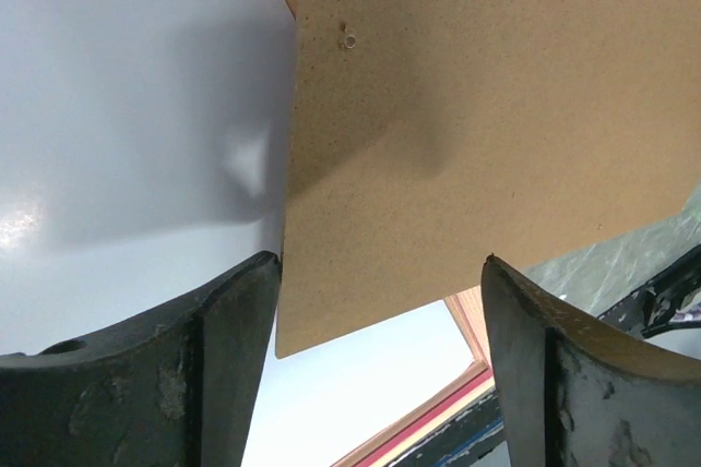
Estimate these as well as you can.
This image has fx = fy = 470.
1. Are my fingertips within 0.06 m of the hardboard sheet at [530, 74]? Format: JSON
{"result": false}
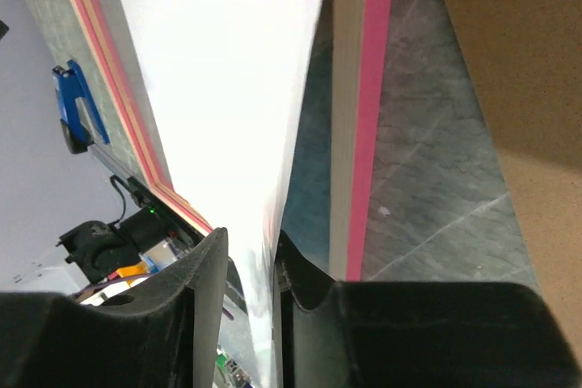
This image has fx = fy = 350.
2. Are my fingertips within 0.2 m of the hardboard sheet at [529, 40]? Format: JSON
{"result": true}
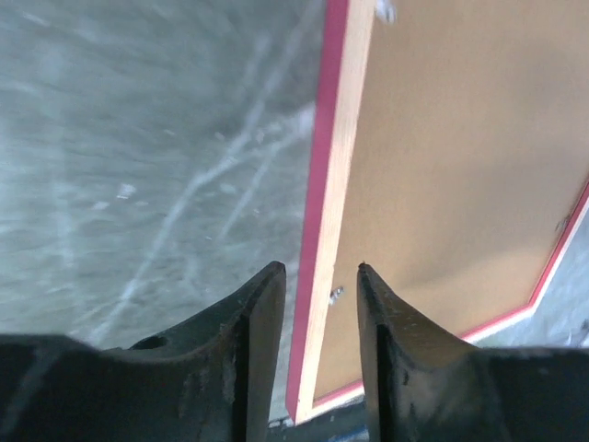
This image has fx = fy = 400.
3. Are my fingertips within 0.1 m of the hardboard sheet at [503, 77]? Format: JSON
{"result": false}
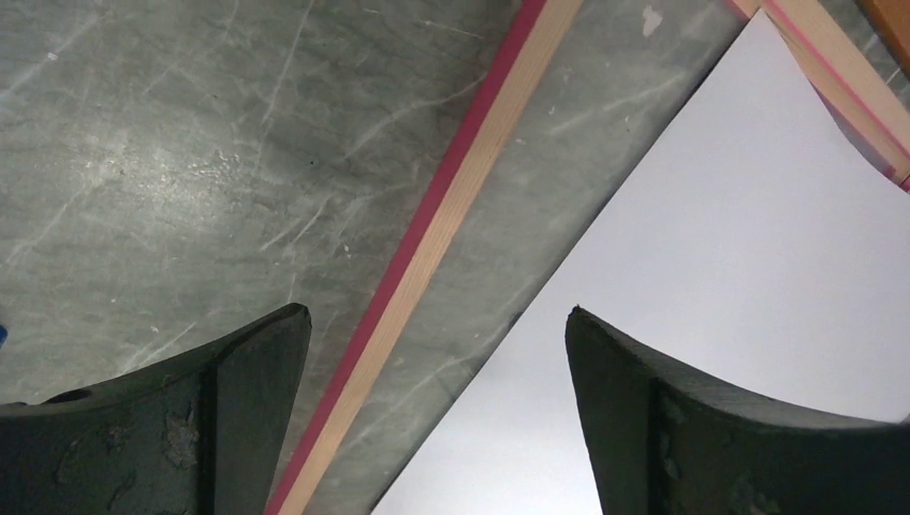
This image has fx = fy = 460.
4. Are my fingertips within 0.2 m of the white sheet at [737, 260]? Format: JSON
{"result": false}
